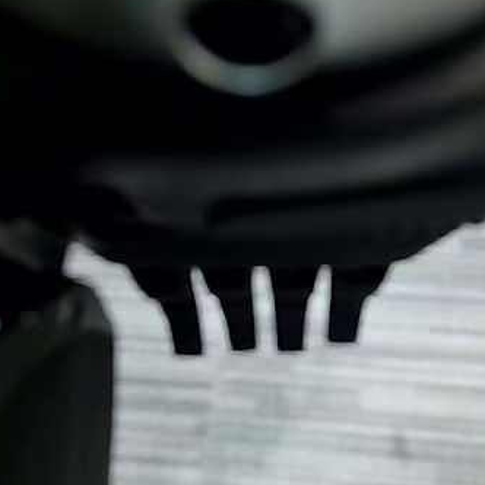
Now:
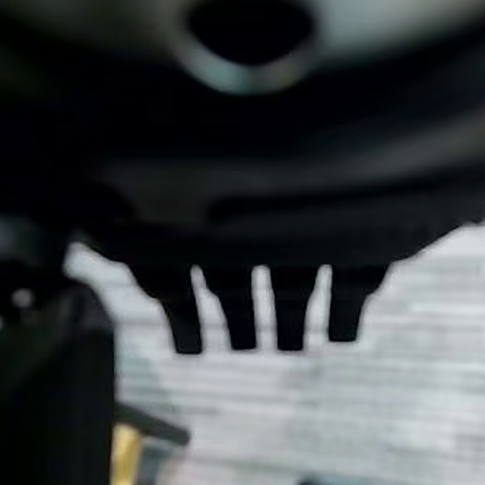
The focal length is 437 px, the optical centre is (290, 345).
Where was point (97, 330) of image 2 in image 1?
on the gripper
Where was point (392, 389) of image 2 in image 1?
[274, 450]
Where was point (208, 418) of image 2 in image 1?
hidden
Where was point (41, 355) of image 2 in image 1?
on the gripper
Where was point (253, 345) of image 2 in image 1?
on the gripper
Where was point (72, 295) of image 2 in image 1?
on the gripper
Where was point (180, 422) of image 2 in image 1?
out of view
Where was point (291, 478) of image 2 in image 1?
out of view
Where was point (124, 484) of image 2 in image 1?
out of view
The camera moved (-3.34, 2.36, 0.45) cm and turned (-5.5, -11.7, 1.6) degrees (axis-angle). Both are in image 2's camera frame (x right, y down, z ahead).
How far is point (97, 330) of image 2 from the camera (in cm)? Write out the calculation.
Match in image 1: it moves with the camera, so can't triangulate
Depth: about 7.0 cm
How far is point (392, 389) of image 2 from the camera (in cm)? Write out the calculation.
Match in image 1: (274, 450)
Lens distortion: small
Without the rotation = (274, 450) rotated by (5.5, 11.7, -1.6) degrees = (366, 407)
Disparity in x = 366 - 392 = -26 px
Pixels from centre = 366 - 290 = 76 px
Depth = (focal length * move right - pixels from centre * move ahead) / disparity = (437 * (-3.34) - 76 * 0.45) / (-26) = (-1459.58 - 34.2) / (-26) = -1493.78 / (-26) = 57.5 cm
